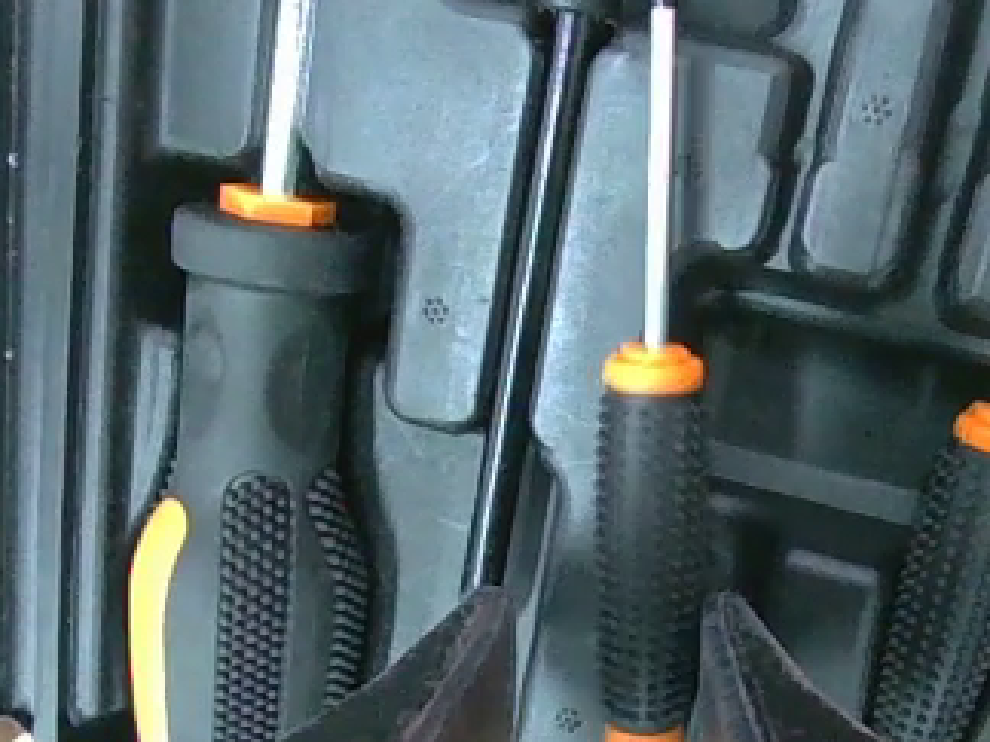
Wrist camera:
The axial distance from the jaws to the orange-and-black screwdriver at (649, 416) is 1.0 cm.
The axial distance from the jaws to the small screwdriver at (982, 490) is 0.5 cm.
The off-center distance of the orange-and-black screwdriver at (649, 416) from the gripper centerline is 0.6 cm to the right.
I need to move sideways to line up with the small screwdriver at (982, 490), and the move is 4.4 cm to the right.
